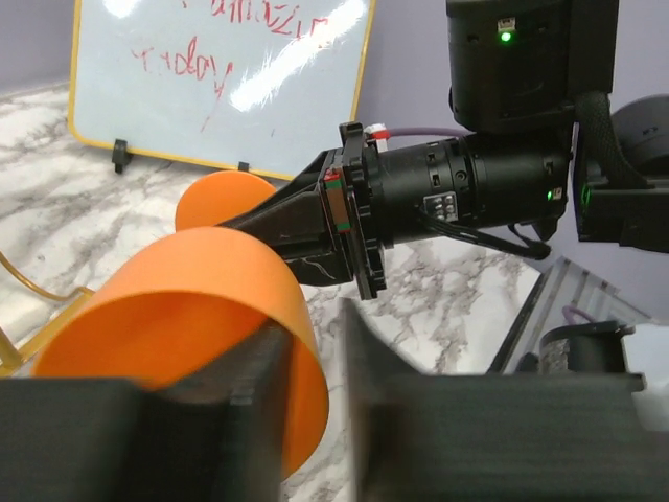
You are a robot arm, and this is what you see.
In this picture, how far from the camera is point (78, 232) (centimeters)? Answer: 44.1 centimeters from the camera.
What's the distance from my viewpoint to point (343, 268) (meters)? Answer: It's roughly 0.223 meters from the lens.
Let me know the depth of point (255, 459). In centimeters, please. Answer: Maybe 8.2 centimeters.
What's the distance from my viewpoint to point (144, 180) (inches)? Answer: Looks like 20.4 inches.
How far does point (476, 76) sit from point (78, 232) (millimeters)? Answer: That's roughly 431 millimeters.
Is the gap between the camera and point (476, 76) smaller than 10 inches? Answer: yes
